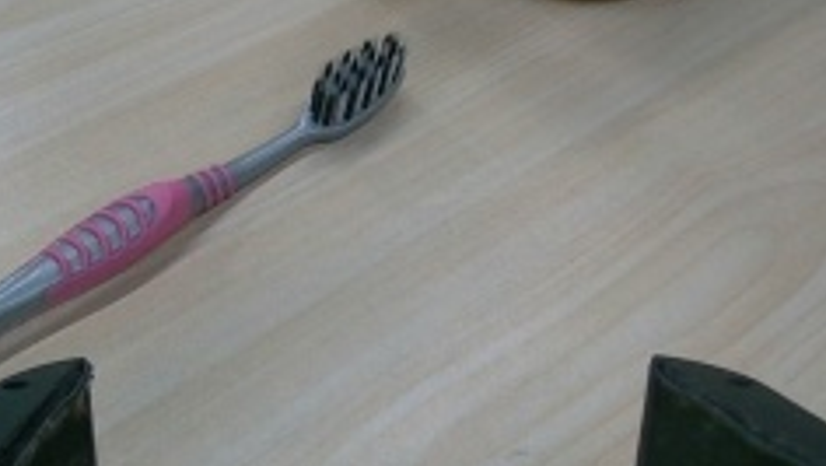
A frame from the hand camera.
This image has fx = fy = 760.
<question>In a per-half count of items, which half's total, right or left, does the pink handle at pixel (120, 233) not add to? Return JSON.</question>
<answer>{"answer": "right"}</answer>
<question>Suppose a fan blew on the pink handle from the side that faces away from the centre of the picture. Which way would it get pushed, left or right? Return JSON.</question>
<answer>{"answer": "right"}</answer>
